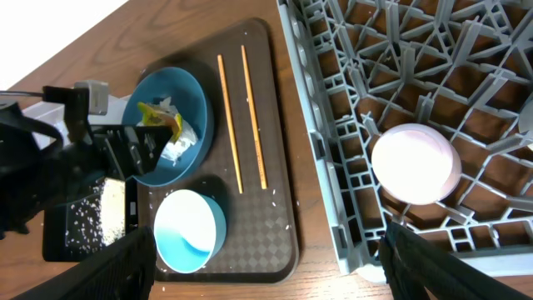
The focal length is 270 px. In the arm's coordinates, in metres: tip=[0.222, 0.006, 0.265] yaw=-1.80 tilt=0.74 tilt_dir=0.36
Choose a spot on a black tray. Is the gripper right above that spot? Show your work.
Black tray: pixel (256, 258)
Going straight down, the gripper lands at: (363, 210)
Error right in the picture ≈ -0.151 m
Error up in the picture ≈ -0.073 m
Picture right, in the arm's axes = (cos(yaw), sin(yaw)) = (cos(-1.80), sin(-1.80)) = (-0.227, -0.974)
Picture up, in the arm's axes = (-sin(yaw), cos(yaw)) = (0.974, -0.227)
Move = error right · picture right + error up · picture up = -0.151 · (-0.227, -0.974) + (-0.073) · (0.974, -0.227) = (-0.037, 0.164) m
Target = tip + move = (0.222, 0.006) + (-0.037, 0.164) = (0.185, 0.170) m
Distance to move = √((-0.037)² + 0.164²) = 0.168 m
Lined up (within 0.02 m)? 0.168 ≥ 0.02, so no
